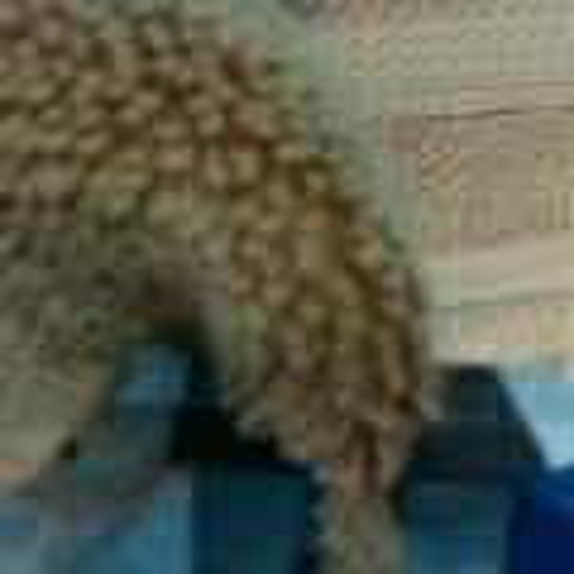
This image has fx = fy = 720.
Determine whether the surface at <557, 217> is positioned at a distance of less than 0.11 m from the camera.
No.

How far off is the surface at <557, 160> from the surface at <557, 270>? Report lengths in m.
~0.030 m

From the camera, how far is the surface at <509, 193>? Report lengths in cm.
Its depth is about 19.1 cm.

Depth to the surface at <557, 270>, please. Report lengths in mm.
The camera is 199 mm from the surface at <557, 270>.

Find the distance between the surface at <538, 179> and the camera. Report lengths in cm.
About 19.2 cm from the camera.

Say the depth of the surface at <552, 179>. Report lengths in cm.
Depth: 19.2 cm.

